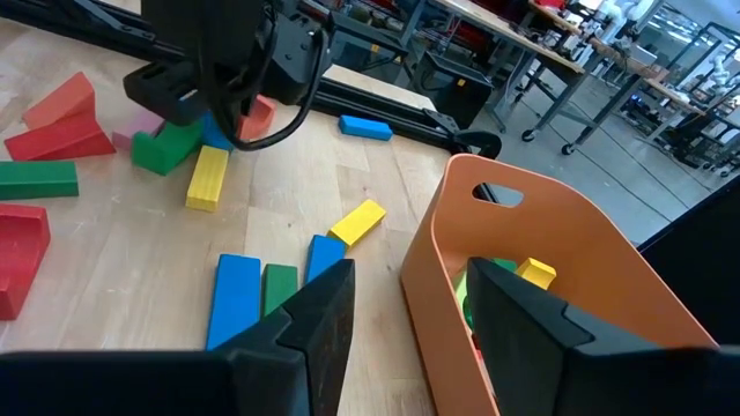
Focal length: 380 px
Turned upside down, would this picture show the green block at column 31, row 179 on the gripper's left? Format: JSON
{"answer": "no"}

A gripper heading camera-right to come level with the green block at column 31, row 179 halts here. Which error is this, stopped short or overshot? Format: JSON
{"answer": "overshot"}

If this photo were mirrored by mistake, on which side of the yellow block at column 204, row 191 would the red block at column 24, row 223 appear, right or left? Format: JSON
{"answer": "right"}

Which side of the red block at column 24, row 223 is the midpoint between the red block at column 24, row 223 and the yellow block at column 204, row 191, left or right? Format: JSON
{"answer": "right"}

